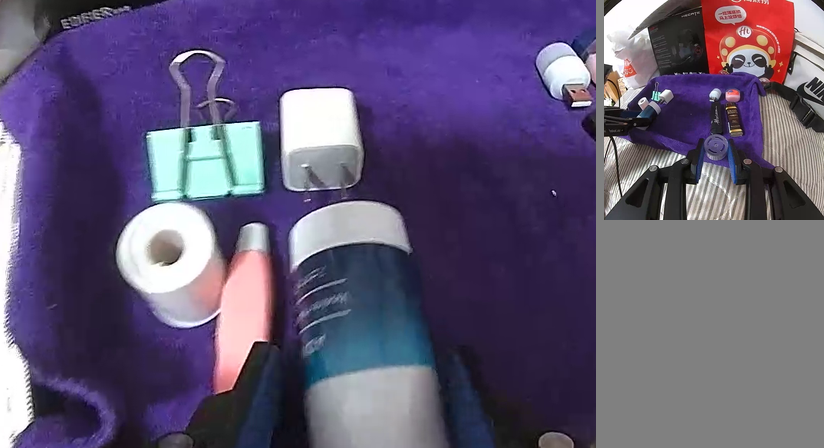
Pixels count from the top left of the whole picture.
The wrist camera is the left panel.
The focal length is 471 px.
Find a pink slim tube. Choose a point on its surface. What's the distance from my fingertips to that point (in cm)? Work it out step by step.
Where the fingertips would meet: at (363, 357), depth ≈ 13.1 cm
Pink slim tube: at (242, 309), depth ≈ 13.7 cm
Ahead = object depth - fingertip depth = 13.7 - 13.1 = 0.6 cm
Right of the fingertips ≈ -3.6 cm
Down from the fingertips ≈ -1.2 cm
Straight-line distance = sqrt(ahead^2 + right^2 + down^2) = sqrt(0.6^2 + (-3.6)^2 + (-1.2)^2) = 3.8 cm
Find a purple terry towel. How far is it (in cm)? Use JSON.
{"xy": [472, 178], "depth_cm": 18.6}
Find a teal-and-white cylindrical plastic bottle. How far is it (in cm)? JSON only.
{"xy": [369, 340], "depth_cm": 11.5}
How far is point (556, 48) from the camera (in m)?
0.207
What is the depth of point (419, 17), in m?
0.217
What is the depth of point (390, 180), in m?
0.181
